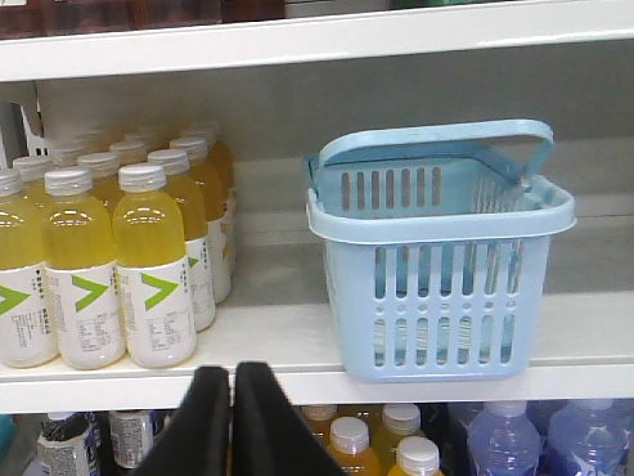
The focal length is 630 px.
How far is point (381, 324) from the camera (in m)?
0.51
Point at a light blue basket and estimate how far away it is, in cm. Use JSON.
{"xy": [436, 224], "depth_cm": 45.4}
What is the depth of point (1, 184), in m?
0.57
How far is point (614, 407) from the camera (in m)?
0.66
